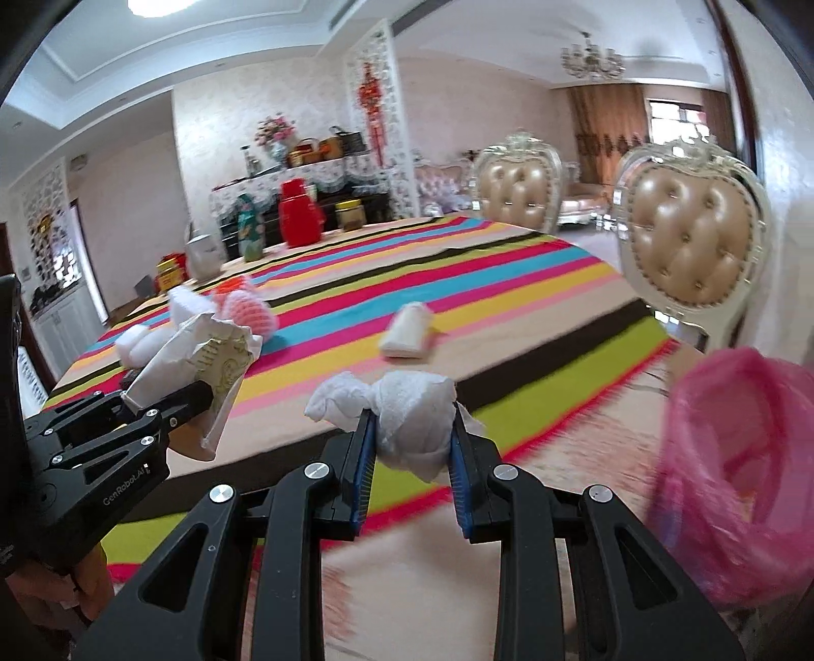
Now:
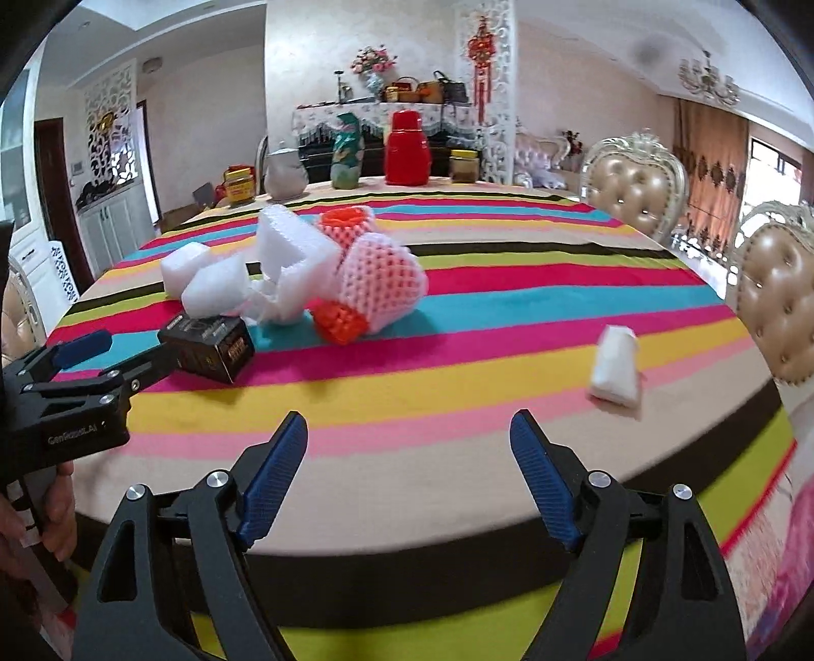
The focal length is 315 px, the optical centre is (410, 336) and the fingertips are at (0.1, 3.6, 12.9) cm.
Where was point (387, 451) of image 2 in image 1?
[239, 416]
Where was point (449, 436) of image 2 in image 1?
[278, 400]
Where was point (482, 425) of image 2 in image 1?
[300, 390]
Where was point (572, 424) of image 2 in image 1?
[364, 378]
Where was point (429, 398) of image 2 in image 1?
[270, 384]
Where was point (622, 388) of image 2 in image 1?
[403, 345]
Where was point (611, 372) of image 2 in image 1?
[394, 336]
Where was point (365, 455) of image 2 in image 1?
[226, 421]
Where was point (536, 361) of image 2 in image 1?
[353, 345]
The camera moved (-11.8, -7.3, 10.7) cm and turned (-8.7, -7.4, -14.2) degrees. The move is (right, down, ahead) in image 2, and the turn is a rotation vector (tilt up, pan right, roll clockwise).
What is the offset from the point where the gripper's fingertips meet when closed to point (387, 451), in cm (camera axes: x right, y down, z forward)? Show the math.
Match in image 1: (239, 416)
Lens distortion: large, but it mostly cancels out here
Corrected for the turn = (239, 416) rotated by (8.7, 7.4, 14.2) degrees = (283, 328)
Parallax in y = 328 - 451 = -123 px
Pixels from centre = 328 - 336 = -8 px
Depth = (focal length · move down - pixels from centre · move ahead) / parallax = (315 · (-7.3) - (-8) · 10.7) / (-123) = (-2299.5 - (-85.6)) / (-123) = -2213.9 / (-123) = 18.0 cm
Right of the camera ≈ -1.4 cm
Down from the camera ≈ 7.0 cm
From the fingertips = (right, down, depth) - fingertips = (-1.4, 7.0, 18.0) - (0.1, 3.6, 12.9) = (-1.5, 3.4, 5.1) cm
Between the fingers? no
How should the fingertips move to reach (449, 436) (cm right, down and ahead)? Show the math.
Match in image 1: (278, 400)
Lens distortion: too large to triangulate
Depth ≈ 18.8 cm
Right of the camera ≈ 2.5 cm
Down from the camera ≈ 6.2 cm
From the fingertips = (right, down, depth) - fingertips = (2.5, 6.2, 18.8) - (0.1, 3.6, 12.9) = (2.4, 2.6, 5.9) cm
Between the fingers? no
